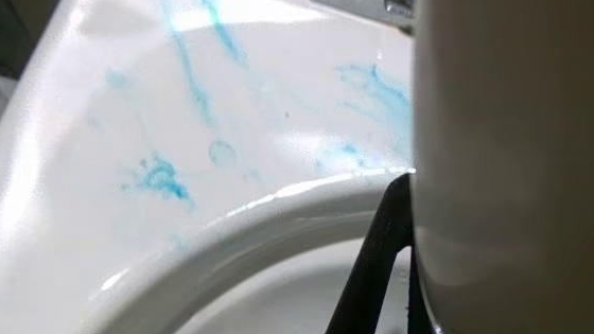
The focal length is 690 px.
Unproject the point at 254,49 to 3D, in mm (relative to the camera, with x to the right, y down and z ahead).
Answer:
(-14, -42, 260)

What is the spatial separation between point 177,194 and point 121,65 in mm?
54

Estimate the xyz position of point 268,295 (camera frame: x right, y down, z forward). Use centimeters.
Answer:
(-1.1, 5.5, 29.5)

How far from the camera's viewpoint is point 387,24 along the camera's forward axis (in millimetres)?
257

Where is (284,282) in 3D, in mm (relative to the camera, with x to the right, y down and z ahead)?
(-4, 49, 293)

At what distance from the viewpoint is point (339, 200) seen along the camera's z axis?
0.25m

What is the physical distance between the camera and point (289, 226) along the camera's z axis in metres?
0.25

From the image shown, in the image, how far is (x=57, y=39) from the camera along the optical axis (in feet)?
0.89

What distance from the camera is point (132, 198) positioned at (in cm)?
24.7

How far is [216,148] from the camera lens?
0.25 m

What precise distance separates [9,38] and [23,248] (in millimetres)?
341

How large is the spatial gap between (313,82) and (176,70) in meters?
0.05

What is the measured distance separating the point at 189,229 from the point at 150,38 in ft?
0.24

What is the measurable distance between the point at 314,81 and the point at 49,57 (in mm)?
96

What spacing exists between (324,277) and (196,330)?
2.24 inches

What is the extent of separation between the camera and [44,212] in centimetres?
24.9

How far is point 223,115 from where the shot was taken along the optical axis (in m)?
0.25

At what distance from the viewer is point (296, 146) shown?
0.25m
